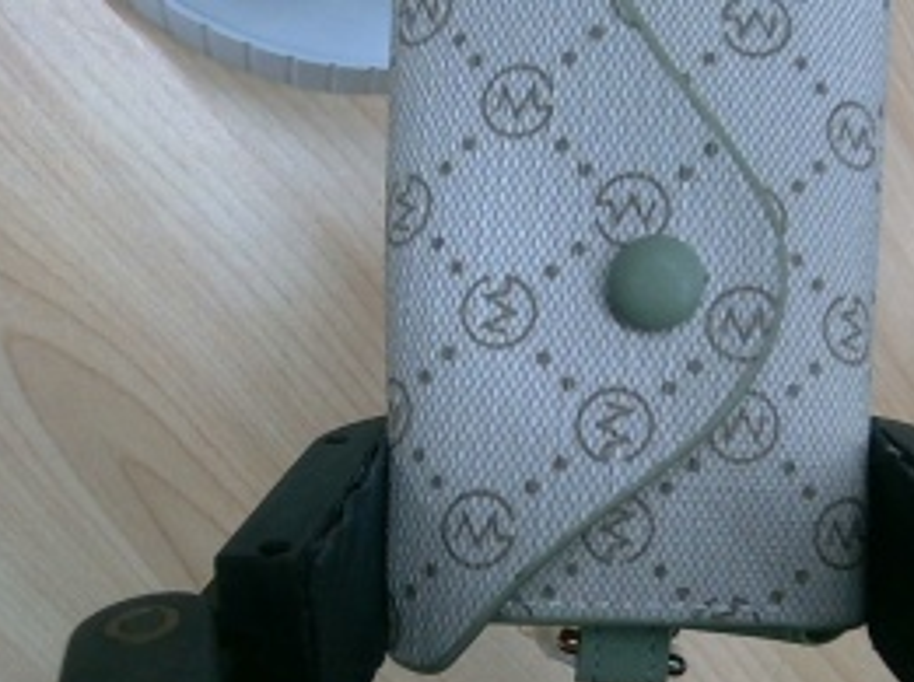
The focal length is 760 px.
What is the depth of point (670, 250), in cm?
8.1
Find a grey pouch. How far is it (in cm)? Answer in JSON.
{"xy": [639, 141], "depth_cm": 8.2}
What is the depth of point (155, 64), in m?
0.191
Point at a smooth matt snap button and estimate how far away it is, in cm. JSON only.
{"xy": [660, 274], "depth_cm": 8.1}
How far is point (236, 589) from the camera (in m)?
0.065
